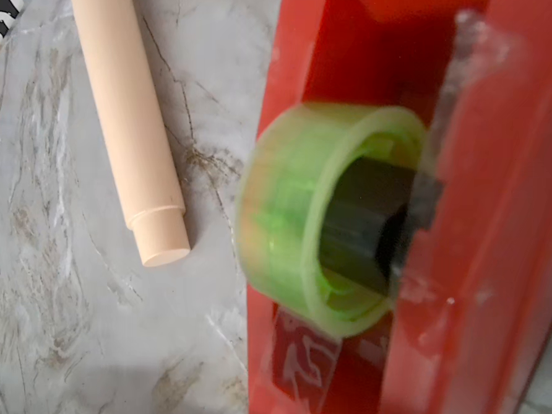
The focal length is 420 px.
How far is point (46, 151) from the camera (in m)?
0.367
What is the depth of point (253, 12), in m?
0.187
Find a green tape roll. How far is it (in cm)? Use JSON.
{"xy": [319, 135], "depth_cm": 7.1}
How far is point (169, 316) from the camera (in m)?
0.234
